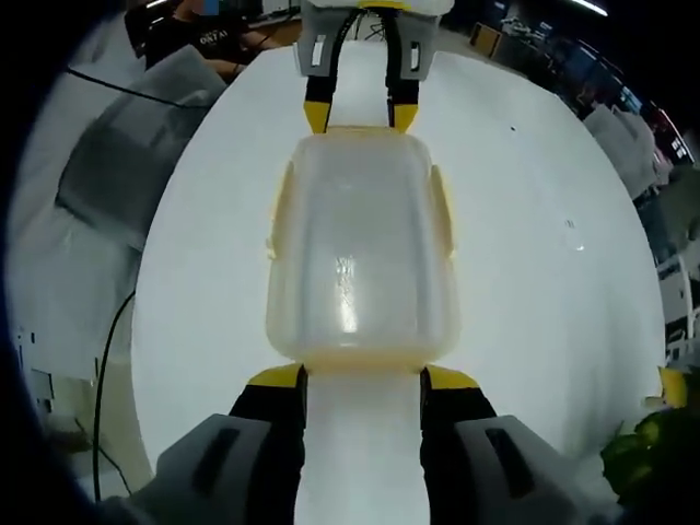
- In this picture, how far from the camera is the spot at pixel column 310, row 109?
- 5.9 in
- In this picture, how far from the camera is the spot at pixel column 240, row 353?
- 7.0 in
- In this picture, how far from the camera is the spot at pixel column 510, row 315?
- 7.6 in
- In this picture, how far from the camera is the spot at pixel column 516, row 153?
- 11.1 in
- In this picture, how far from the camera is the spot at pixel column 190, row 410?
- 5.9 in
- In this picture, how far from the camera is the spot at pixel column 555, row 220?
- 9.4 in
